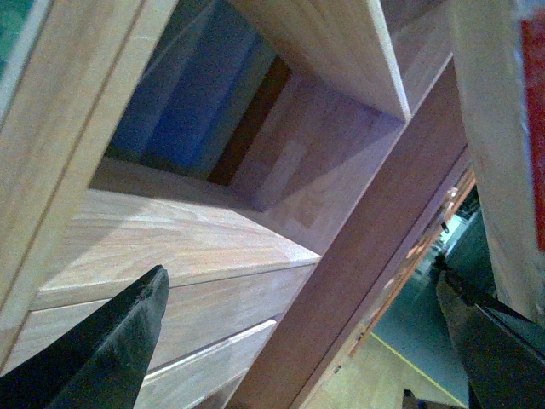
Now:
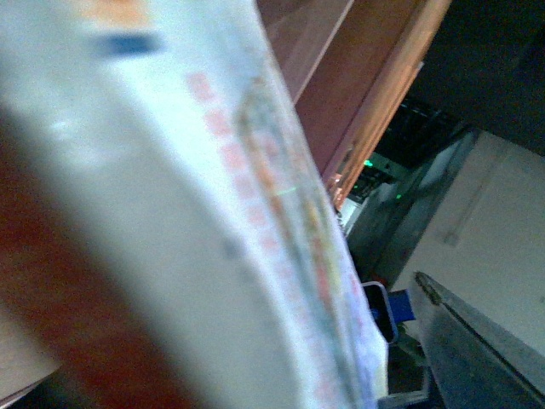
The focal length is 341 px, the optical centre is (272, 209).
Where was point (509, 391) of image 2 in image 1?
on the gripper
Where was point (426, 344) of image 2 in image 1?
on the gripper
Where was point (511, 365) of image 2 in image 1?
on the gripper
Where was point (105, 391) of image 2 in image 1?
on the gripper
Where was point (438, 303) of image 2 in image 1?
on the gripper
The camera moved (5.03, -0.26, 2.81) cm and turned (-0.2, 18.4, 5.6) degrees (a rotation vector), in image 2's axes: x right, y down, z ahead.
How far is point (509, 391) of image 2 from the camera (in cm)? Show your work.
Same point in image 1: it moves with the camera, so can't triangulate
Depth ≈ 6.3 cm
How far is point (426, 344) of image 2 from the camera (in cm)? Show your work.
Same point in image 1: it moves with the camera, so can't triangulate
Depth ≈ 8.5 cm
